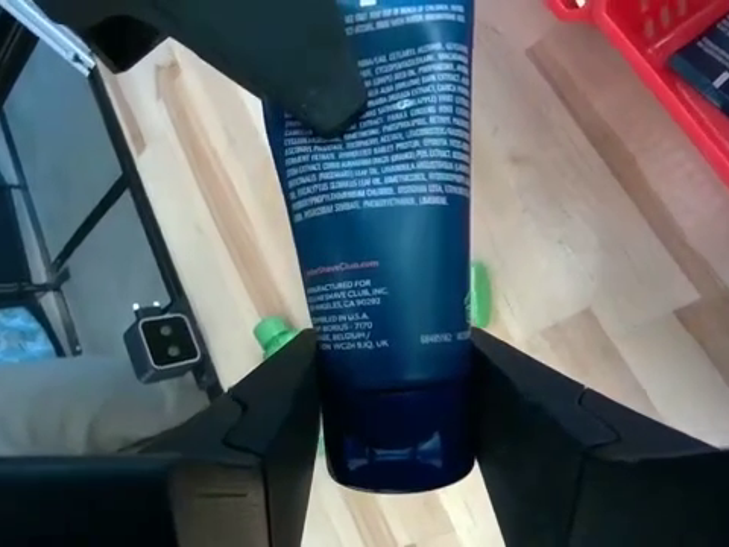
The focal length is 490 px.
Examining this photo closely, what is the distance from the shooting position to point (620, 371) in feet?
0.820

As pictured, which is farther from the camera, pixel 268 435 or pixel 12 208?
pixel 12 208

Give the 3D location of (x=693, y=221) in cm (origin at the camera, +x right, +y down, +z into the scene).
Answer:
(15.4, -2.5, 23.3)

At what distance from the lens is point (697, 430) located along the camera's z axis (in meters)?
0.233

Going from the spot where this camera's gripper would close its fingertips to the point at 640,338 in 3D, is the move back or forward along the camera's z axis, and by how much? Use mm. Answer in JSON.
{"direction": "forward", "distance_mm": 136}

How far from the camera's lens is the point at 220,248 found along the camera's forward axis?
40.2cm

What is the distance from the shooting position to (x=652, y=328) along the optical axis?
0.242m

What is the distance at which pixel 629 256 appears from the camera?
0.812 feet

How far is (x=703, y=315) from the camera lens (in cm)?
23.1

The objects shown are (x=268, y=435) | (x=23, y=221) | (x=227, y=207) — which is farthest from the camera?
(x=23, y=221)

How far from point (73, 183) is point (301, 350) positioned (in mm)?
2562

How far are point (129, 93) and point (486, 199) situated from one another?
0.374 meters

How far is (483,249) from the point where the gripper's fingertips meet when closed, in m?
0.190

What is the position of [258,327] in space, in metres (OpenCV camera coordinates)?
(-0.076, 0.038, 0.352)

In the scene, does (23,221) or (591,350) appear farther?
(23,221)

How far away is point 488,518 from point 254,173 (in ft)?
0.938

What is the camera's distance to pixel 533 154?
27.1 cm

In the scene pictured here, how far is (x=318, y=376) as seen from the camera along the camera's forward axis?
0.089 m

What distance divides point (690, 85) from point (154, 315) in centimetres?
38.4

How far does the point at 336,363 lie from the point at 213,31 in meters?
0.063

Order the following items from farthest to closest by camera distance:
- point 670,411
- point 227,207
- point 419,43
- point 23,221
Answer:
point 23,221 > point 227,207 > point 670,411 > point 419,43

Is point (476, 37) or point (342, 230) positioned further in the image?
point (476, 37)

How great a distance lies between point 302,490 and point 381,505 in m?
0.272

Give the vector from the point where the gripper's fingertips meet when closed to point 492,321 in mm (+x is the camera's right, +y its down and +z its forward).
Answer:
(65, 9, 174)

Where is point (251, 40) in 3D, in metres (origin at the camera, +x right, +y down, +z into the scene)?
(-0.020, -0.041, 0.086)

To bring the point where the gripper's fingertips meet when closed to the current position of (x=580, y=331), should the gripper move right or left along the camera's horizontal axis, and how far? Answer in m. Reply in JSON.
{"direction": "right", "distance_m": 0.105}

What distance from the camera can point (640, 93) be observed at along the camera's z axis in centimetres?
24.4
